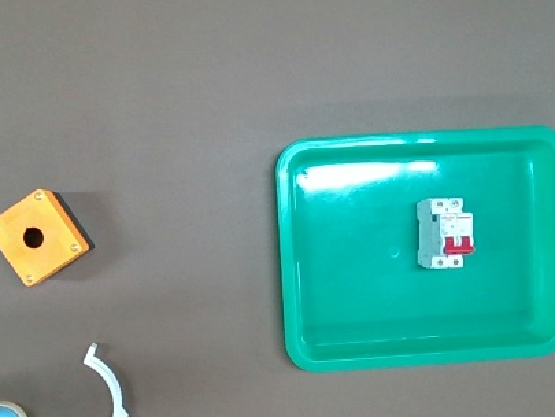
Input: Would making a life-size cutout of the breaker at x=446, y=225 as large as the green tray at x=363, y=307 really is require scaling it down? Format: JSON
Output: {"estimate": "no"}
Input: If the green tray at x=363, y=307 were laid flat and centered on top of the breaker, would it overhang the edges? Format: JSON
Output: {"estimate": "yes"}
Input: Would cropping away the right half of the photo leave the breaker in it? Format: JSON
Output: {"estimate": "no"}
